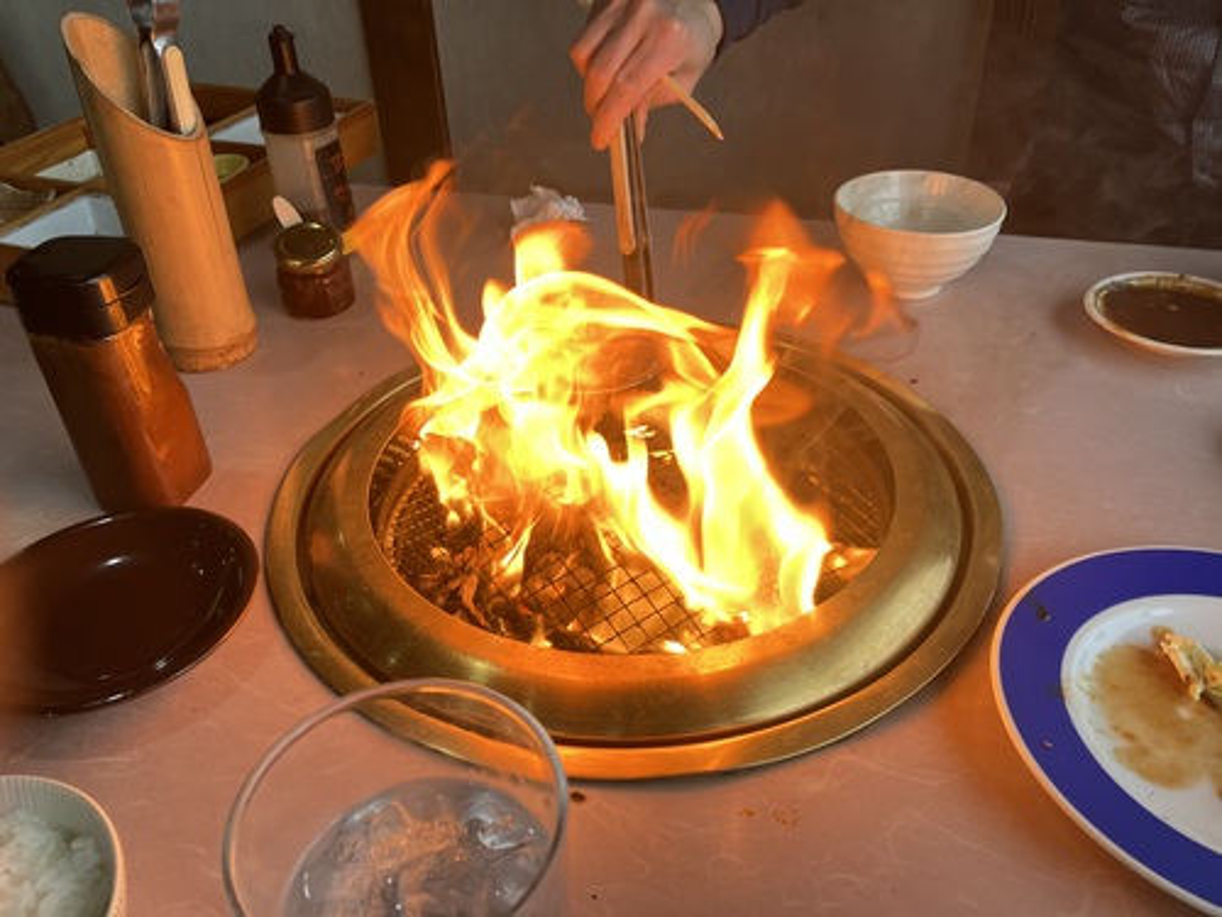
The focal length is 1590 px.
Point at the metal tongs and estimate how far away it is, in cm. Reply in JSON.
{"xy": [631, 209], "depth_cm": 94.4}
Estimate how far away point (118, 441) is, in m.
0.892
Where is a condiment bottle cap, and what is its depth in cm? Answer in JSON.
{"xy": [292, 91], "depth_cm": 109.0}
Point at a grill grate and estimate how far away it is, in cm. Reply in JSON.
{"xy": [582, 575], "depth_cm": 89.4}
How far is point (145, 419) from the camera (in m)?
0.891
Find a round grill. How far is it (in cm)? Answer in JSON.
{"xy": [639, 612], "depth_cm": 87.1}
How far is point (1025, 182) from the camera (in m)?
1.386
